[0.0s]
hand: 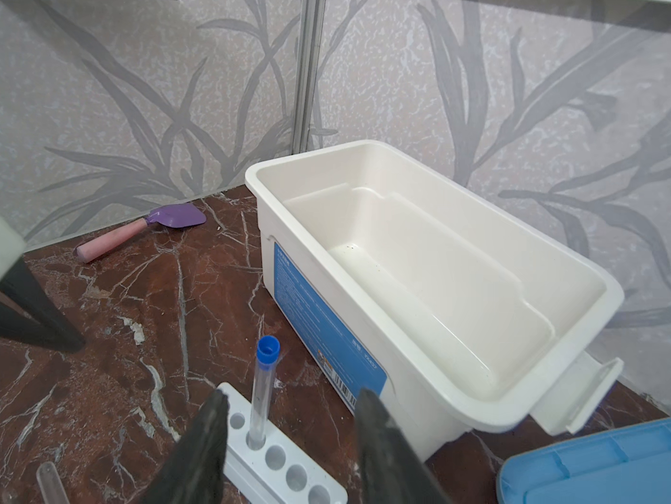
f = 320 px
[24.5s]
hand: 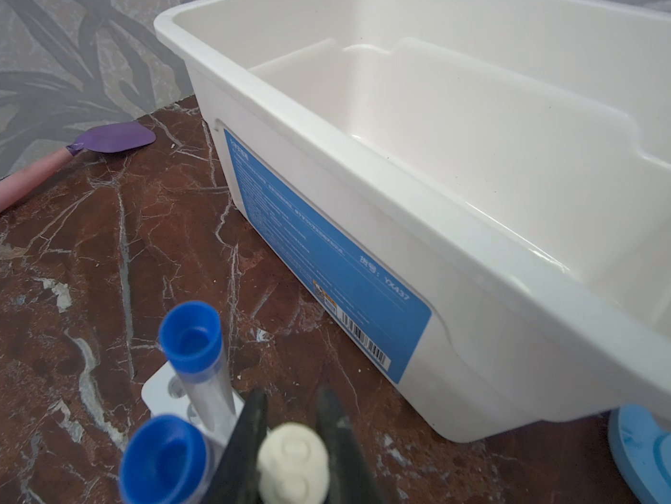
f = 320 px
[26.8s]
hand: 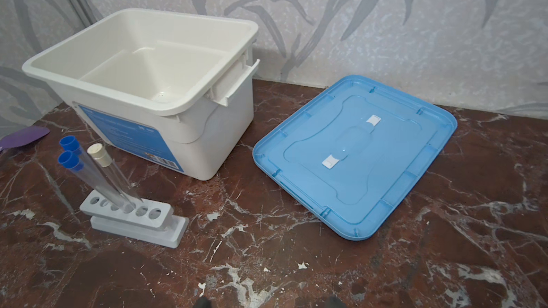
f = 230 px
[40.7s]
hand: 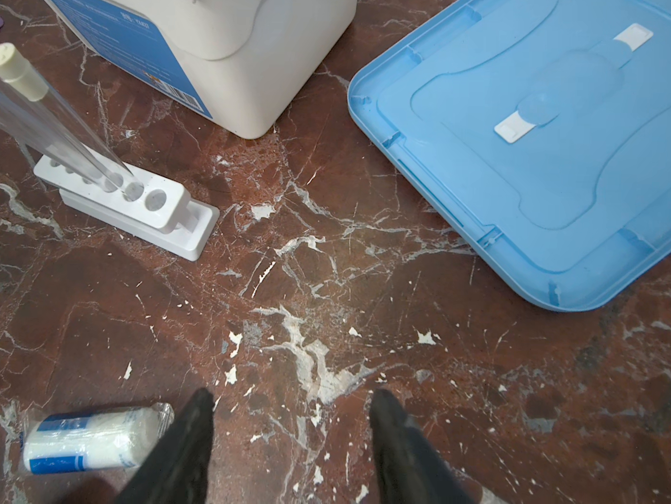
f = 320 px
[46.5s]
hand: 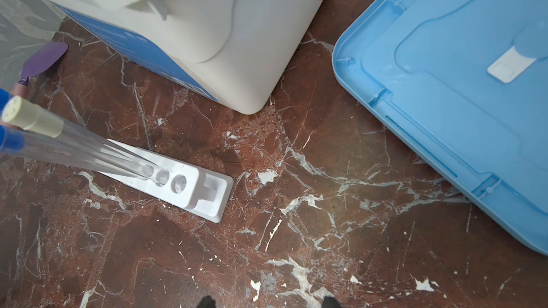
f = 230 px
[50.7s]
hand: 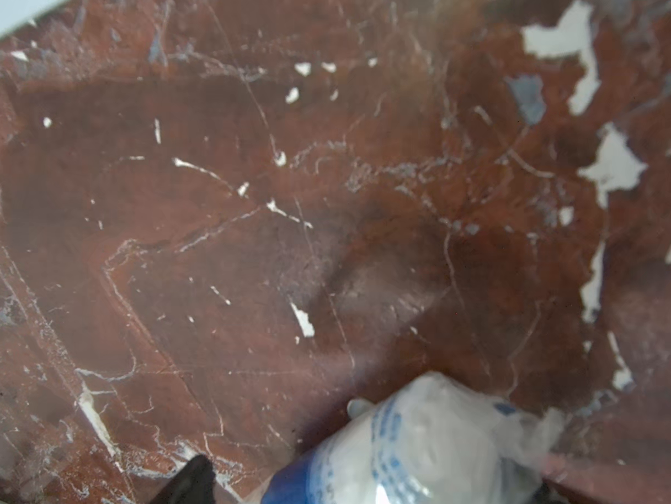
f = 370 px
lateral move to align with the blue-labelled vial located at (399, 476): 11 mm to the right
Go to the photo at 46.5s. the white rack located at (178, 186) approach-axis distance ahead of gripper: 135 mm
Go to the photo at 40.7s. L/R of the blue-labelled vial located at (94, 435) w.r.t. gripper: left
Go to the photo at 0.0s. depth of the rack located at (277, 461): 277 mm
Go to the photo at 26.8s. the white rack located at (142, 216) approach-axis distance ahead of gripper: 214 mm
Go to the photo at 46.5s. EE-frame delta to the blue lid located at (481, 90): 181 mm to the right, 58 mm up, 137 mm forward
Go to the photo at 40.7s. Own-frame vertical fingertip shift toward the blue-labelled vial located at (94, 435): down
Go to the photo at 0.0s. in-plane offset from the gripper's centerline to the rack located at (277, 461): 7 mm to the left, 211 mm down
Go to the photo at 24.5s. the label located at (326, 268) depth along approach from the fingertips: 108 mm
